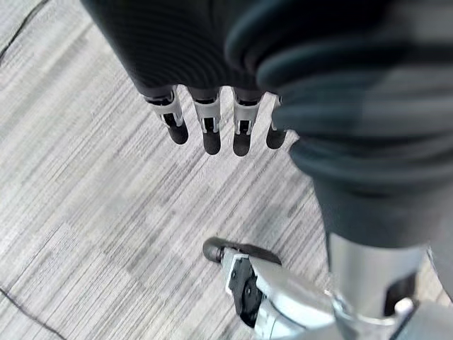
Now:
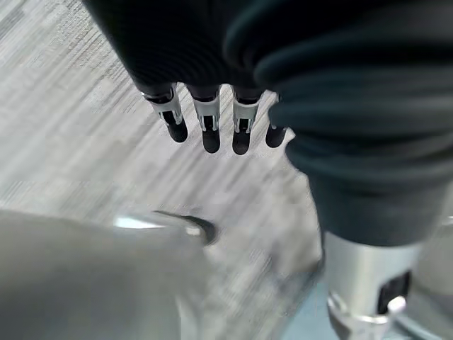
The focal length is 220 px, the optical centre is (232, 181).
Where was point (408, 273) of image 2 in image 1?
on the gripper
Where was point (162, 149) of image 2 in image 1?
[220, 174]
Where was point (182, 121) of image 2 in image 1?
on the gripper
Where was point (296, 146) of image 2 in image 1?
on the gripper
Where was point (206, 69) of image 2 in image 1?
on the gripper
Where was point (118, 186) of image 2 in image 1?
[176, 213]
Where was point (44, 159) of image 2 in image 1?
[108, 184]
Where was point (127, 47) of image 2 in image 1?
on the gripper
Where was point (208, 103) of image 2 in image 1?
on the gripper
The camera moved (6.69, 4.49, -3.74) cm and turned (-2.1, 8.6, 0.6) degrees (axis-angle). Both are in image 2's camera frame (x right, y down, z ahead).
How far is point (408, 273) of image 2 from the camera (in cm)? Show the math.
Match in image 1: it moves with the camera, so can't triangulate
Depth by eye ≈ 7.2 cm
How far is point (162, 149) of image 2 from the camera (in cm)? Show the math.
Match in image 1: (220, 174)
Lens distortion: small
Without the rotation = (220, 174) rotated by (2.1, -8.6, -0.6) degrees = (186, 166)
Shift in x = 186 − 162 = 24 px
Pixels from centre = 186 − 232 = -46 px
Depth = (focal length × move right − pixels from centre × move ahead) / shift = (220 × 6.69 − (-46) × (-3.74)) / 24 = (1471.8 − 172.04) / 24 = 1299.76 / 24 = 54.2 cm
